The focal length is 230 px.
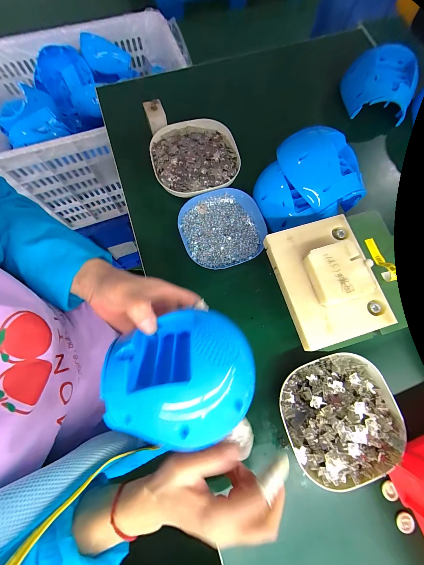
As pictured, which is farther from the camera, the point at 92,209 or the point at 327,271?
the point at 92,209

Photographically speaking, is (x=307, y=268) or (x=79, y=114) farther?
(x=79, y=114)

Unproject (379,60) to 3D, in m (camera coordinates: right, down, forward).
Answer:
(0.282, -0.373, 0.380)

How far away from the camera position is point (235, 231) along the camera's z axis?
1.227ft

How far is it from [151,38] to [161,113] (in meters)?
0.40

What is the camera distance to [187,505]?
0.723ft

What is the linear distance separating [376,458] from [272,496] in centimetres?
13.6

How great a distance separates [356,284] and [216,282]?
0.18 meters

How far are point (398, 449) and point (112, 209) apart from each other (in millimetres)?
850

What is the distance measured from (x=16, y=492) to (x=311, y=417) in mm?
289

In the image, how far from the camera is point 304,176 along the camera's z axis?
12.80 inches

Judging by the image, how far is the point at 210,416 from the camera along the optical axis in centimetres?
21.3

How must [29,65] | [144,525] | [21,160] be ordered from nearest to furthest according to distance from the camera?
[144,525] < [21,160] < [29,65]

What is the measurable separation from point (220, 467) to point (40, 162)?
0.66 meters

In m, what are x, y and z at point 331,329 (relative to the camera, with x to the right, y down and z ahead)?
(0.137, 0.053, 0.262)

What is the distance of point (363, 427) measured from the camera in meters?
0.27

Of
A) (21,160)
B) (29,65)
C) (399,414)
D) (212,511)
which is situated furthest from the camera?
(29,65)

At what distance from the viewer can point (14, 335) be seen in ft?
0.74

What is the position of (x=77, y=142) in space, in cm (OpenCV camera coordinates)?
(-28.7, -30.1, 50.5)

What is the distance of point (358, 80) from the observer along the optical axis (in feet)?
1.31

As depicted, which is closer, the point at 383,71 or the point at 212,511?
the point at 212,511

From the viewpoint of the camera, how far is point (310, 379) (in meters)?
0.29

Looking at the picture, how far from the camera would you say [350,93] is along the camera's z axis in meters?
0.42
